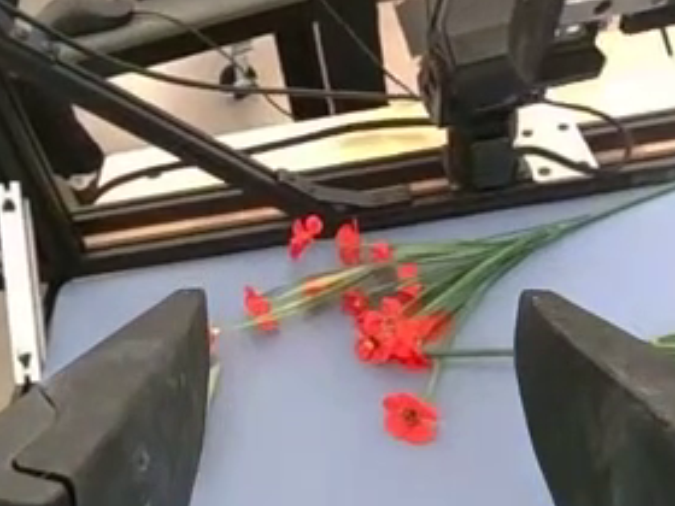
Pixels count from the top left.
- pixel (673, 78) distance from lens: 70.6 centimeters
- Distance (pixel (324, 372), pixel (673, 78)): 42.6 centimeters
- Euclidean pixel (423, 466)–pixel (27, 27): 39.5 centimeters
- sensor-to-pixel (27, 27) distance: 52.5 centimeters
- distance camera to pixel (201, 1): 87.4 centimeters
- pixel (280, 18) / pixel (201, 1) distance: 9.5 centimeters
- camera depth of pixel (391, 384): 52.5 centimeters
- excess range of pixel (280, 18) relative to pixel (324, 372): 33.8 centimeters
